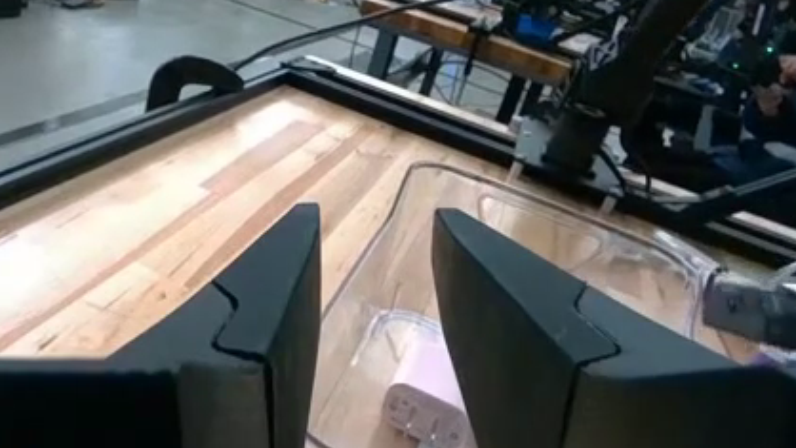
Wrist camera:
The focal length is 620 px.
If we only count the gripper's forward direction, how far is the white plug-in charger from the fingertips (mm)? roughly 150mm
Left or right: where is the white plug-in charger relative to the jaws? right
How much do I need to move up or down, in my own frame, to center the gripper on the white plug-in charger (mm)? 181mm down
